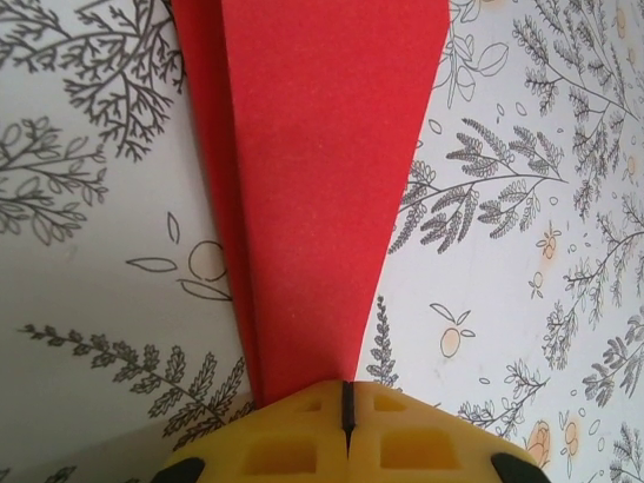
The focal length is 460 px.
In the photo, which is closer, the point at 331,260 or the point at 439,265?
the point at 331,260

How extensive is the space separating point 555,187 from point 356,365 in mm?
113

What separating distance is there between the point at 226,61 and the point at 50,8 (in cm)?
2.6

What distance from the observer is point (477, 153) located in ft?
0.436

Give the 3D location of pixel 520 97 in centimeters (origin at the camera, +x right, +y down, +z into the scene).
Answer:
(6.6, -4.8, 14.9)

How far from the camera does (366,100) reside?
0.085m

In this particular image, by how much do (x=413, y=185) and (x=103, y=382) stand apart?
8.0 centimetres

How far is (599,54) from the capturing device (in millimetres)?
193

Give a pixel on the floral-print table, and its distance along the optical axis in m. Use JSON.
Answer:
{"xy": [570, 189], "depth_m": 0.172}

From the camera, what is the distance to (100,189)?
70mm

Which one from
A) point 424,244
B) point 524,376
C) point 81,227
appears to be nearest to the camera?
point 81,227

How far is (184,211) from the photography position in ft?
0.257

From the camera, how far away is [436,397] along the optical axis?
0.120 m

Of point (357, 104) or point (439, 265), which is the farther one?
point (439, 265)

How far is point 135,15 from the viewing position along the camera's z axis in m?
0.074

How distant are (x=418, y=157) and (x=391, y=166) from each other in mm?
30

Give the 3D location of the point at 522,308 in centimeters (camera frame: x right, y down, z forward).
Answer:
(6.6, 2.2, 14.8)

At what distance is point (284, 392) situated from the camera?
87 millimetres
